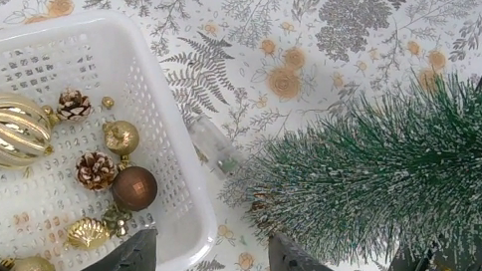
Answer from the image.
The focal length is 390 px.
Judged by actual dimensions rather than image size, the smaller of the gold bauble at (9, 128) and the smooth brown ball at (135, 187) is the smooth brown ball.
Sliding the gold bauble over to the scaly pine cone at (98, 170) would move it in the image in this vertical direction: down.
Taking the scaly pine cone as reference, the gold bauble appears on the left side in the photo.
The horizontal direction the gold bauble must move in the image to reach the smooth brown ball is right.
Considering only the image's vertical axis, the way the smooth brown ball lies from the gold bauble is down.
